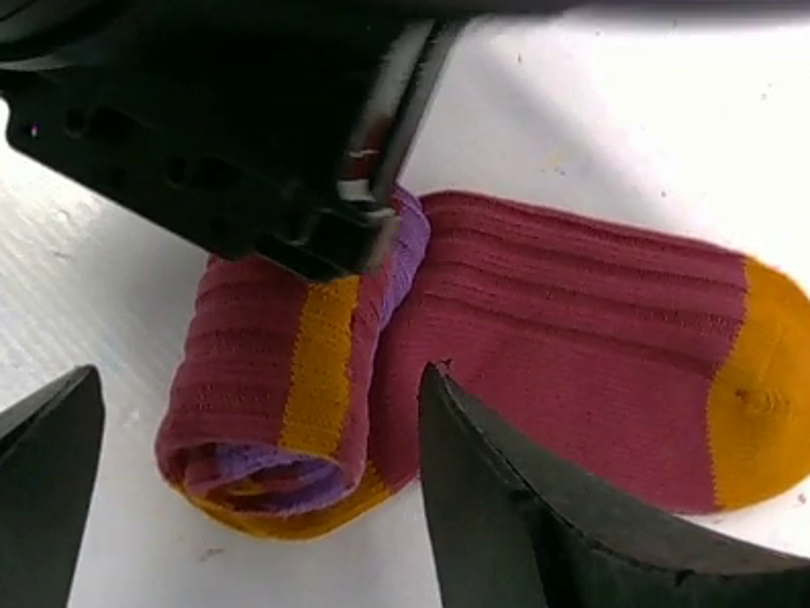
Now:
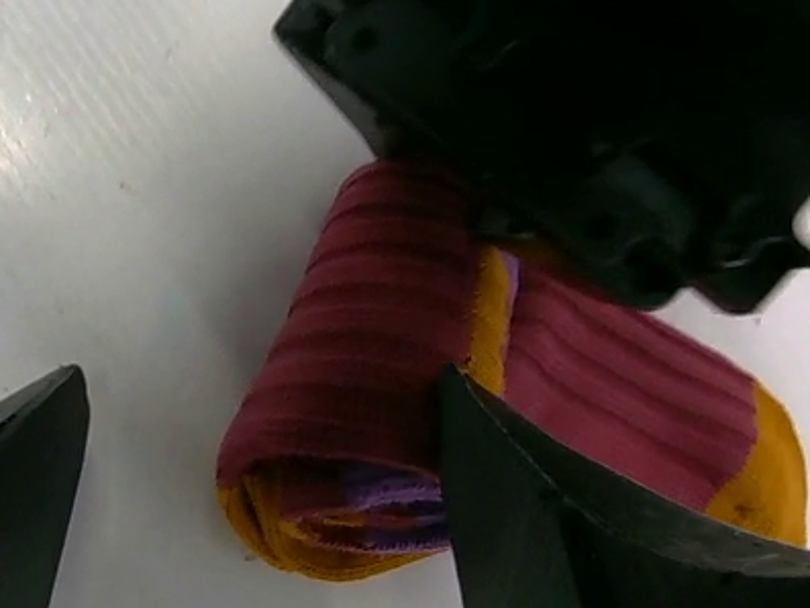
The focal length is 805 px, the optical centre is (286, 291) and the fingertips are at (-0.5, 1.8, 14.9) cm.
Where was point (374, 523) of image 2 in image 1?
[272, 489]
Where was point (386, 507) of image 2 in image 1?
[261, 473]
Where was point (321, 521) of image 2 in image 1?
[230, 493]
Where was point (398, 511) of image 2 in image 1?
[278, 476]
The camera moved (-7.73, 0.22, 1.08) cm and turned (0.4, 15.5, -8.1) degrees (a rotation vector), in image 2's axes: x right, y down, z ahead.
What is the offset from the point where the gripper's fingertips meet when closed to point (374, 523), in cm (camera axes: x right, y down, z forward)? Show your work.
Match in image 1: (272, 489)
Lens distortion: small
Corrected for the turn = (272, 489) rotated by (-0.4, -15.5, 8.1) degrees = (18, 484)
Shift in x = 18 - 374 = -356 px
Pixels from centre = 18 - 286 = -268 px
Depth = (focal length × move right - pixels from centre × move ahead) / shift = (805 × (-7.73) - (-268) × 1.08) / (-356) = (-6222.65 - (-289.44)) / (-356) = -5933.21 / (-356) = 16.7 cm
Right of the camera = (x - centre x) × depth / focal length = (374 - 286) × 16.7 / 805 = 1.8 cm
Down from the camera = (y - centre y) × depth / focal length = (523 - 291) × 16.7 / 805 = 4.8 cm
Offset = (right, down, depth) - fingertips = (1.8, 4.8, 16.7) - (-0.5, 1.8, 14.9) = (2.3, 3.0, 1.8) cm
Between the fingers? no
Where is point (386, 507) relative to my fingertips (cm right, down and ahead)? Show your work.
Match in image 1: (261, 473)
Lens distortion: small
Corrected for the turn = (261, 473) rotated by (-0.4, -15.5, 8.1) degrees = (8, 467)
Shift in x = 8 - 386 = -378 px
Pixels from centre = 8 - 286 = -278 px
Depth = (focal length × move right - pixels from centre × move ahead) / shift = (805 × (-7.73) - (-278) × 1.08) / (-378) = (-6222.65 - (-300.24)) / (-378) = -5922.41 / (-378) = 15.7 cm
Right of the camera = (x - centre x) × depth / focal length = (386 - 286) × 15.7 / 805 = 2.0 cm
Down from the camera = (y - centre y) × depth / focal length = (507 - 291) × 15.7 / 805 = 4.2 cm
Offset = (right, down, depth) - fingertips = (2.0, 4.2, 15.7) - (-0.5, 1.8, 14.9) = (2.5, 2.4, 0.8) cm
Between the fingers? no
